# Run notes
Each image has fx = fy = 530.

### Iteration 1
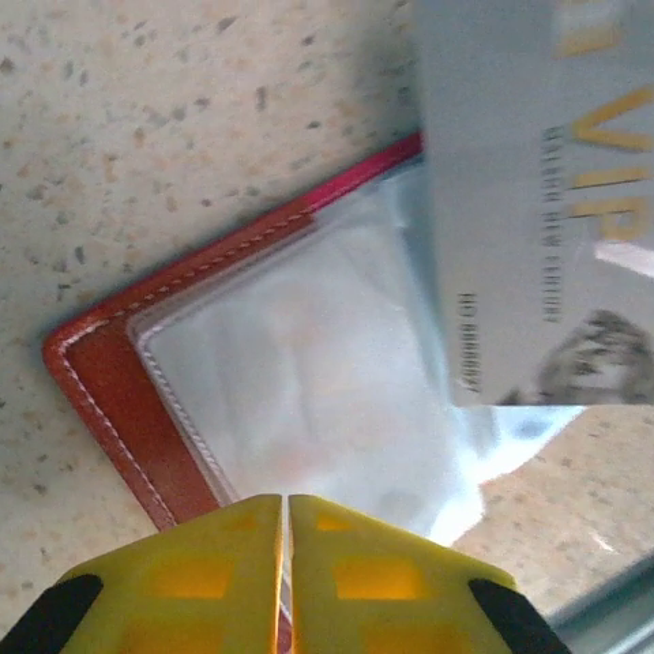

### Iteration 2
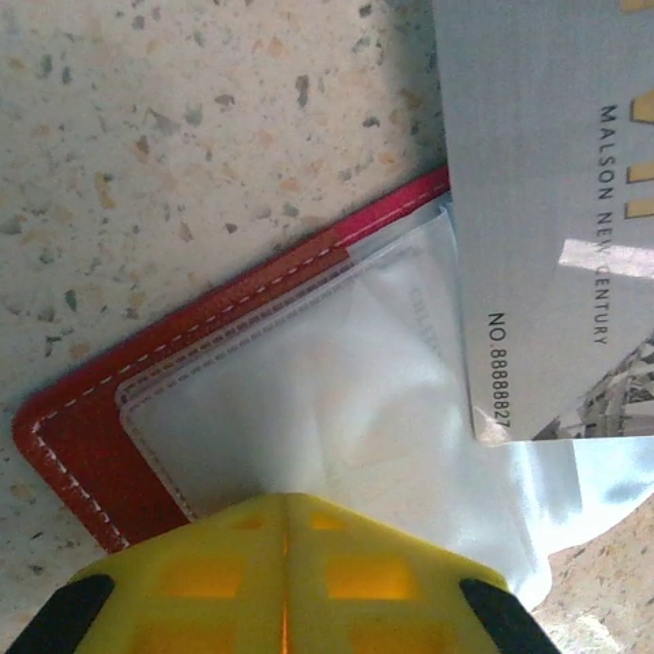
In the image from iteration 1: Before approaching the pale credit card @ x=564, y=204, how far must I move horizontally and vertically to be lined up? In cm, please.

5.2 to the right; 4.8 up

